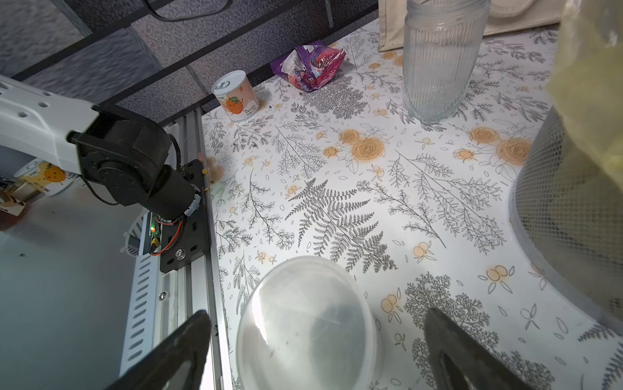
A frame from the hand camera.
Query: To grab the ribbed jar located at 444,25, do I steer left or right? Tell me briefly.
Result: To center on the ribbed jar located at 444,25, the arm must translate right.
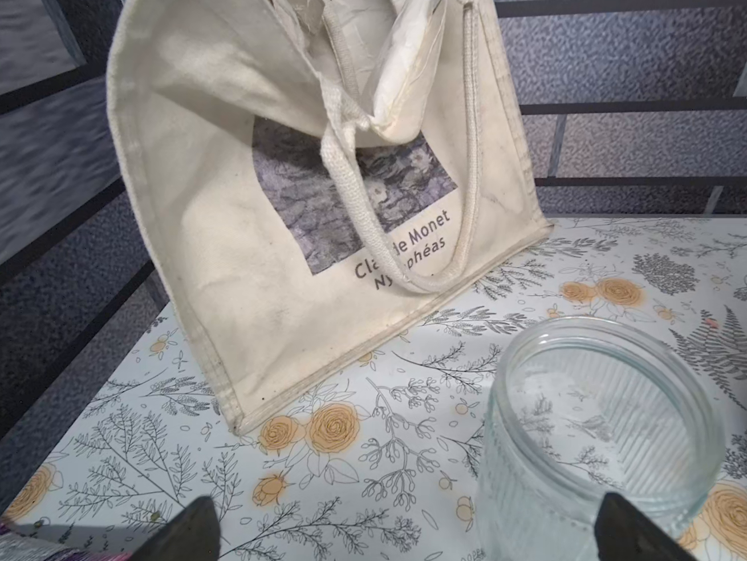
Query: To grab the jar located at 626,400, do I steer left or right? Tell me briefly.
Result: To center on the jar located at 626,400, the arm must translate right.
